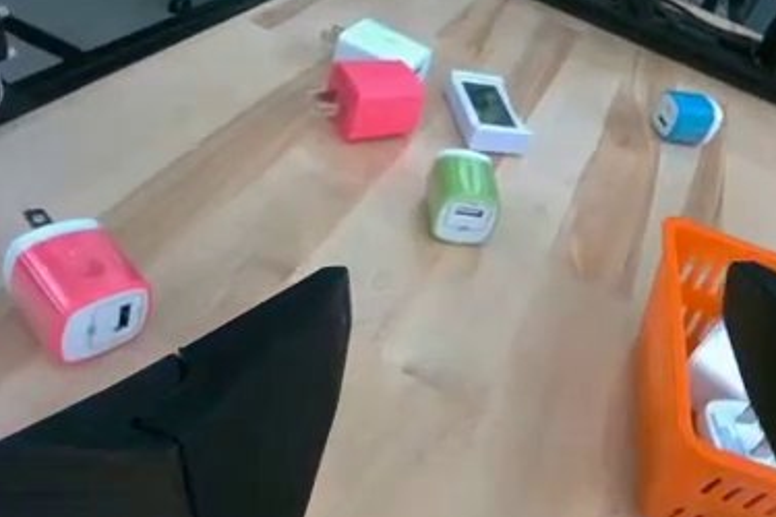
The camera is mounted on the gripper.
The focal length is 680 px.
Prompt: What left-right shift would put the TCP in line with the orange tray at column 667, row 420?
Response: I'd say 1.8 in to the right.

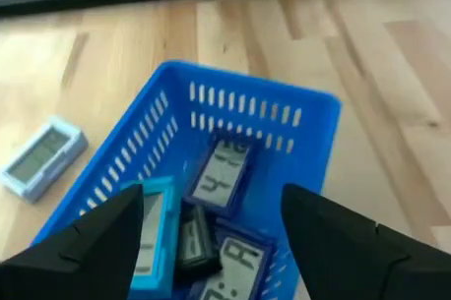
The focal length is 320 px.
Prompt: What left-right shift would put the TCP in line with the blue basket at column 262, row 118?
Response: I'd say 1.5 in to the right.

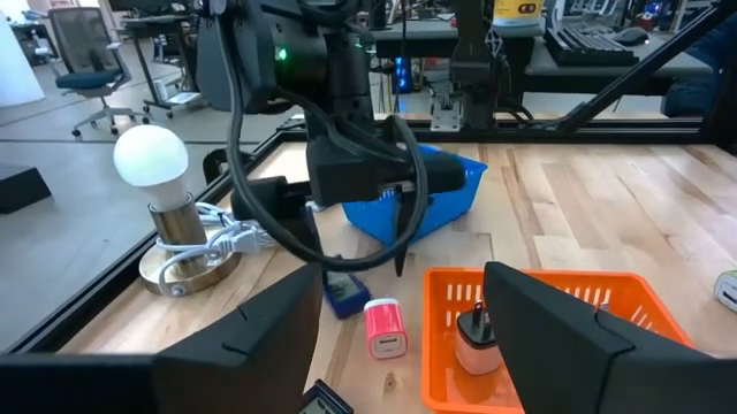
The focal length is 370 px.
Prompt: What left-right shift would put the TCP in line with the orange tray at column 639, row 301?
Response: I'd say 6.6 in to the right.

